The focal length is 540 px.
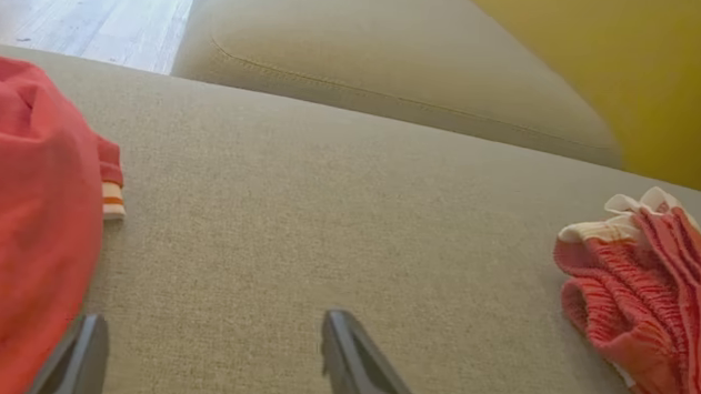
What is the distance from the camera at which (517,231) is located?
0.351m

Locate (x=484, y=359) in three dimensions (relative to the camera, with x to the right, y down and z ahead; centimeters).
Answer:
(5.7, 7.0, 24.6)

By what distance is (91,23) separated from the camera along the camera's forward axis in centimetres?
151.5

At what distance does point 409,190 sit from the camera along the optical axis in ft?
1.161

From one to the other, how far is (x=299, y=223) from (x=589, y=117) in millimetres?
636

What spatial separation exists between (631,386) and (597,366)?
0.015 metres

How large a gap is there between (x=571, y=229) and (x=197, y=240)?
0.608 feet

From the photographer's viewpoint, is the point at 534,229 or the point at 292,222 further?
the point at 534,229

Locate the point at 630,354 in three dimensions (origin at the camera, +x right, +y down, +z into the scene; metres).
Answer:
(0.112, 0.065, 0.245)

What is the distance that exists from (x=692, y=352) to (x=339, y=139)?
9.21 inches

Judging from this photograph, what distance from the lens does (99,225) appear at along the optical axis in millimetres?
199

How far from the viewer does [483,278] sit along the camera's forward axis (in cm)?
29.7

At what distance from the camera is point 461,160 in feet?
1.408

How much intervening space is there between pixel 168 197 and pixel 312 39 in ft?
1.483

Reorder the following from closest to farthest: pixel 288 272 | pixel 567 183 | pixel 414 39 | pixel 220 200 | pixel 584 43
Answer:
pixel 288 272 < pixel 220 200 < pixel 567 183 < pixel 414 39 < pixel 584 43

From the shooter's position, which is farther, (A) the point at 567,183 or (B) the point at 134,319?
(A) the point at 567,183

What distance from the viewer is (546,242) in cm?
35.1

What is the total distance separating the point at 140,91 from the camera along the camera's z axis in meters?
0.371

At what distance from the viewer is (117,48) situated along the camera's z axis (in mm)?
1419

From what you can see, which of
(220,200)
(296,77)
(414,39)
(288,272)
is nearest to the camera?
(288,272)

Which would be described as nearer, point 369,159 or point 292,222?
point 292,222

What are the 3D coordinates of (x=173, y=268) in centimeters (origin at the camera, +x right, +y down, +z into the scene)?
(-7.5, 3.0, 22.5)

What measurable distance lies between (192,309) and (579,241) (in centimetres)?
19.6
